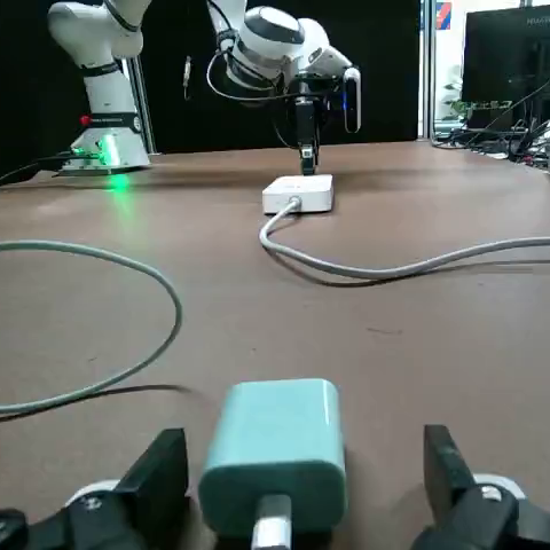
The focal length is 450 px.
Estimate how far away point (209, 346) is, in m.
0.24
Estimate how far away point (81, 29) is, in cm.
100.9
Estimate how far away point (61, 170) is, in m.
1.15
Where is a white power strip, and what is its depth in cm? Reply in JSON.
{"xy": [314, 189], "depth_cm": 55.6}
